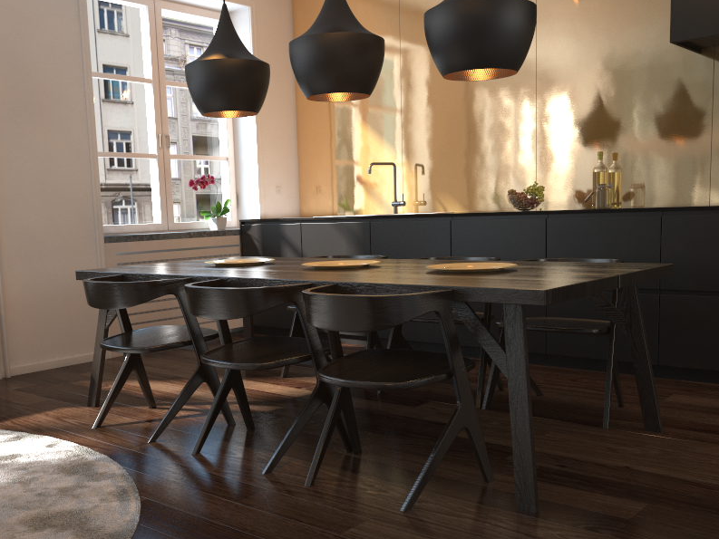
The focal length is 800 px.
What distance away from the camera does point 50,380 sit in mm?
4580

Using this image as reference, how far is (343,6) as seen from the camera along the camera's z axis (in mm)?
3438

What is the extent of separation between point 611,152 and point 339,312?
123 inches

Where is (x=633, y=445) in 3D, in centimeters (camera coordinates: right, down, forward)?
(105, 67, 307)

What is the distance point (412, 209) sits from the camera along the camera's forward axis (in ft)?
19.6

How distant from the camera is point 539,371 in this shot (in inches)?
176

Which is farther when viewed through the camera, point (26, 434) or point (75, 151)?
point (75, 151)

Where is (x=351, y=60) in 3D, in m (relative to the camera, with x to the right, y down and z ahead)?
(-0.04, -0.85, 3.33)

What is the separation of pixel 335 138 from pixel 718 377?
3.44m

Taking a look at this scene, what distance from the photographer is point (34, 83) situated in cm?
487

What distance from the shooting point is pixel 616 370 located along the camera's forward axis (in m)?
3.47

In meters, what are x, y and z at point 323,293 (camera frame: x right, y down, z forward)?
(-0.13, 0.08, 2.76)

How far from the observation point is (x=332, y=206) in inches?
255

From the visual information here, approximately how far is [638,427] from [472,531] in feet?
4.39

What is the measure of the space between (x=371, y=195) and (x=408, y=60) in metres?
1.02

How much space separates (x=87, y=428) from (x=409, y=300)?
72.4 inches

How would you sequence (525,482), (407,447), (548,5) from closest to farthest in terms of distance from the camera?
(525,482), (407,447), (548,5)

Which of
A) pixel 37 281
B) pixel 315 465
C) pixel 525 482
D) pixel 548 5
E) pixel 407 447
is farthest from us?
pixel 548 5

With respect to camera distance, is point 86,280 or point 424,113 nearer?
point 86,280

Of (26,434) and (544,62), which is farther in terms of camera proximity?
(544,62)

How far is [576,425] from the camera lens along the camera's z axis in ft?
11.1

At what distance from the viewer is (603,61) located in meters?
5.03

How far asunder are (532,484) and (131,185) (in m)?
51.7
